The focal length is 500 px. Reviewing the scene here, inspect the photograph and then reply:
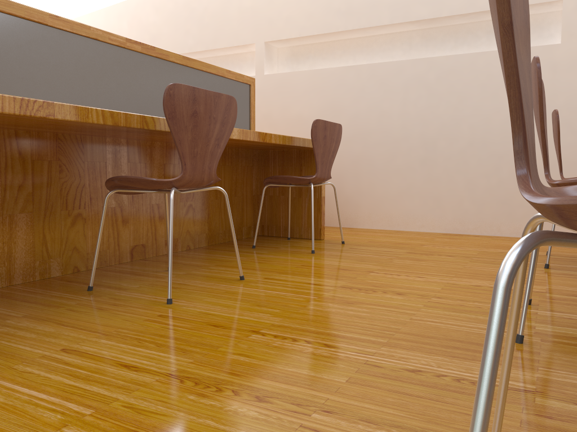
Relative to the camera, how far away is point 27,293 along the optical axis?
1685 millimetres

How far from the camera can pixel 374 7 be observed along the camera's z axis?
3.58 metres

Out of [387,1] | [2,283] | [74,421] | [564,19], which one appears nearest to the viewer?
[74,421]

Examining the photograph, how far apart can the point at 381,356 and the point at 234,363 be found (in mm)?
324

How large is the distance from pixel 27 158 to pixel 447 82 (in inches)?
104

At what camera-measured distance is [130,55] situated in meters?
2.30

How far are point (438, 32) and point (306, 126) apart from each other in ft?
3.81

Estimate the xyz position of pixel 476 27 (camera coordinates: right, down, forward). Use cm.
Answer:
(131, -131, 347)

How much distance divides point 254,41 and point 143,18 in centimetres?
126

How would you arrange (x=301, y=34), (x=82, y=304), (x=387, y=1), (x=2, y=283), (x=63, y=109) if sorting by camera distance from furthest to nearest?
(x=301, y=34) → (x=387, y=1) → (x=2, y=283) → (x=82, y=304) → (x=63, y=109)

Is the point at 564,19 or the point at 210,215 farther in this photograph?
the point at 564,19

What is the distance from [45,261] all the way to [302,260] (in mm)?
1086

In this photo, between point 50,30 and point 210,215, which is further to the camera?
point 210,215

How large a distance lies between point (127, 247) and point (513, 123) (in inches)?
82.6

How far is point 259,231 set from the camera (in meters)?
3.28

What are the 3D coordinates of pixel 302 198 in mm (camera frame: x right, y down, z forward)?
(86, -111, 3112)

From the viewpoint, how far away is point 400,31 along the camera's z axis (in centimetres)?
371

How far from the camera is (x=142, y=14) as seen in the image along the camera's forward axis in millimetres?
4611

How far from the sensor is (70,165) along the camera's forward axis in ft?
6.54

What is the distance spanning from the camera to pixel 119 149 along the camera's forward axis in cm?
221

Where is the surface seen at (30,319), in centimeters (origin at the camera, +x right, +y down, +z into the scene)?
(-71, 29, 138)

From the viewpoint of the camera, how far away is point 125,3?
4.70 metres

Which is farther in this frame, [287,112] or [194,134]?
[287,112]
